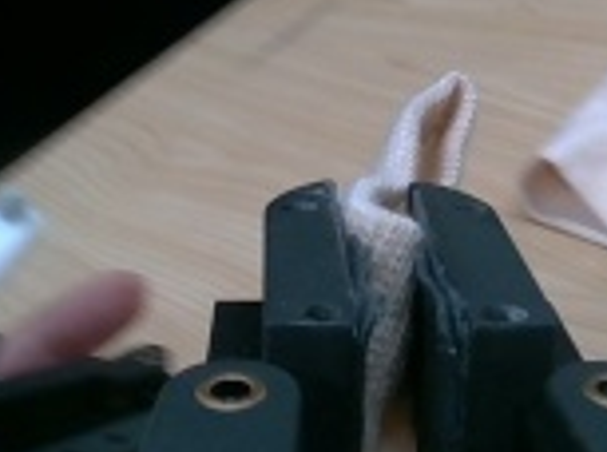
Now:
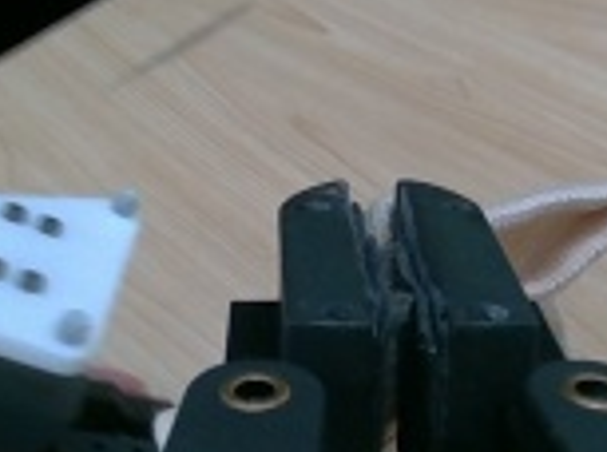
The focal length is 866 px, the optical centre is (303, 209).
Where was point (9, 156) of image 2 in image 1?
[158, 138]
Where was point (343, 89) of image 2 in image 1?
[429, 33]
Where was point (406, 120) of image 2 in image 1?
[488, 41]
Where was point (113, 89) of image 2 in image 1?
[234, 77]
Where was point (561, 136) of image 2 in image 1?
out of view
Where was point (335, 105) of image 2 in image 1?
[424, 44]
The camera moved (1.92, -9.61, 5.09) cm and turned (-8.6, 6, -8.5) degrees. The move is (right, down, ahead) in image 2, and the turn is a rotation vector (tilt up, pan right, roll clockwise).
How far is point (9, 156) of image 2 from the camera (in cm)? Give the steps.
In image 1: (158, 138)
Lens distortion: small
Without the rotation = (158, 138) rotated by (8.6, -6, 8.5) degrees = (81, -27)
Disparity in y = -27 - 156 = -183 px
Pixels from centre = -27 - 209 = -236 px
Depth = (focal length * move down - pixels from centre * move ahead) / disparity = (866 * (-9.61) - (-236) * 5.09) / (-183) = (-8322.26 - (-1201.24)) / (-183) = -7121.02 / (-183) = 38.9 cm
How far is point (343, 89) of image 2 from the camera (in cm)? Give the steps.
In image 1: (429, 33)
Lens distortion: small
Without the rotation = (429, 33) rotated by (8.6, -6, 8.5) degrees = (376, -90)
Disparity in y = -90 - 89 = -179 px
Pixels from centre = -90 - 209 = -299 px
Depth = (focal length * move down - pixels from centre * move ahead) / disparity = (866 * (-9.61) - (-299) * 5.09) / (-179) = (-8322.26 - (-1521.91)) / (-179) = -6800.35 / (-179) = 38.0 cm
